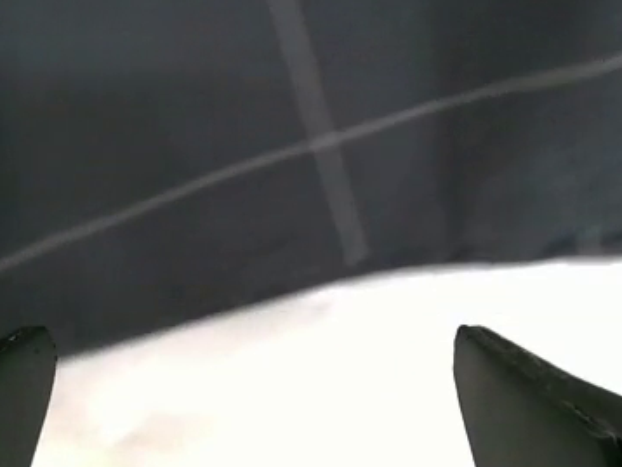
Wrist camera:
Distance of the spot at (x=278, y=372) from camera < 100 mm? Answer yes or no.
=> no
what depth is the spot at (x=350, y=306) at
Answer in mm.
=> roughly 275 mm
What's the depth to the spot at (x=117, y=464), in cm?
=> roughly 29.1 cm
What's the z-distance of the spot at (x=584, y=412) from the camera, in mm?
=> roughly 94 mm
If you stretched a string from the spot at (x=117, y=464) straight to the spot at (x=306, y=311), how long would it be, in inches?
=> roughly 4.3 in
